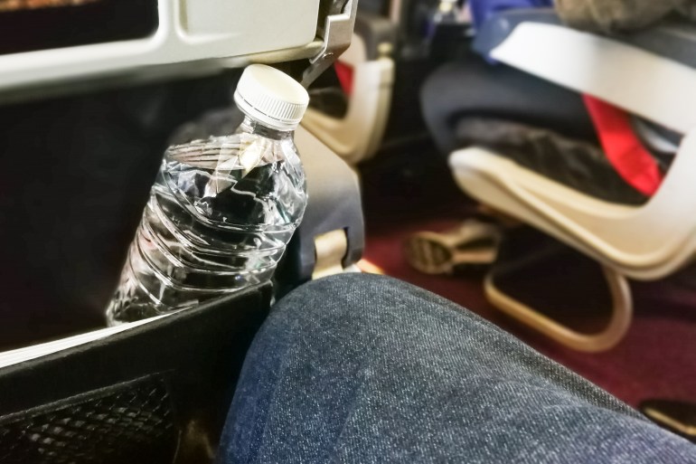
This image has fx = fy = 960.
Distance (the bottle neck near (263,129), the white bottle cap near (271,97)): 38 mm
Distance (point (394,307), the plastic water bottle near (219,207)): 102 mm
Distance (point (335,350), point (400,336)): 27 mm
